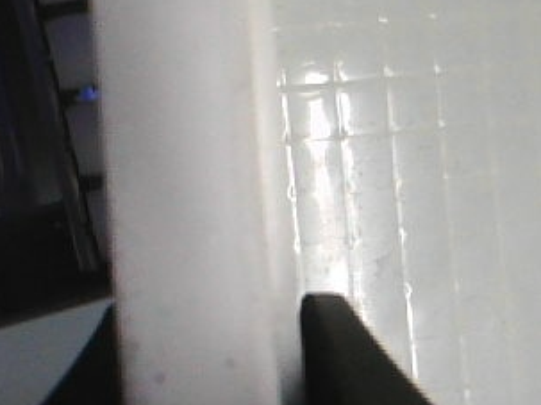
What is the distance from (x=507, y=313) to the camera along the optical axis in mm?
311

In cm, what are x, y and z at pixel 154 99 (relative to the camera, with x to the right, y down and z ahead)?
(-1.1, -1.0, 8.2)

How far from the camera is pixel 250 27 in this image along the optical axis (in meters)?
0.083

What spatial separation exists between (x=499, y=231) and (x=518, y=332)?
0.115 feet

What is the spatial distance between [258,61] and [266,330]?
0.026m

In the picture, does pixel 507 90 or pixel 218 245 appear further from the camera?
pixel 507 90

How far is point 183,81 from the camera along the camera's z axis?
8.2cm

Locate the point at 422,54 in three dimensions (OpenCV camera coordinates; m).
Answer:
(0.053, -0.052, 0.307)

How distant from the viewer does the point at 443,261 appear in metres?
0.308

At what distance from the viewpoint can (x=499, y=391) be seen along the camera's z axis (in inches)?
12.19

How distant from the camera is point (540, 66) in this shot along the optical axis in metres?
0.315

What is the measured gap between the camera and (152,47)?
82 mm

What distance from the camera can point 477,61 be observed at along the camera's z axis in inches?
12.23

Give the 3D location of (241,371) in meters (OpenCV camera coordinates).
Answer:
(-0.003, 0.016, 0.085)

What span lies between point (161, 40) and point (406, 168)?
0.233 meters

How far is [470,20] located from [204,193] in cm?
24.7

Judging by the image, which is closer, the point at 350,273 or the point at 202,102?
the point at 202,102

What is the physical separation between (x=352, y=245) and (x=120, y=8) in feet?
0.756

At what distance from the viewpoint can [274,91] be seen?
3.41 inches

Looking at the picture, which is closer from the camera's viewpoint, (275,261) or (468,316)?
(275,261)

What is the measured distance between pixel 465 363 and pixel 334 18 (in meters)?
0.126
